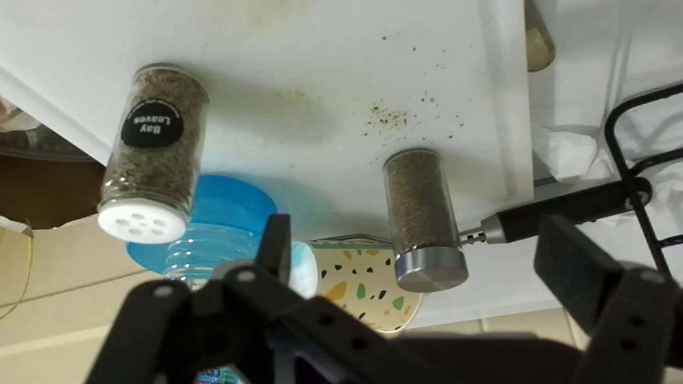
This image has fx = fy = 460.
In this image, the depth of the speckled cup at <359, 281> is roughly 36.5 centimetres.
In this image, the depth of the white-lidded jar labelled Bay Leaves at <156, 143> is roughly 21.3 centimetres.
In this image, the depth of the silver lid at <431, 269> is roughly 27.8 centimetres.
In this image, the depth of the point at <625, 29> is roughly 31.2 centimetres.
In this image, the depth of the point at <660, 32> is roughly 32.5 centimetres.
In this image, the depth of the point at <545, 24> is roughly 29.0 centimetres.
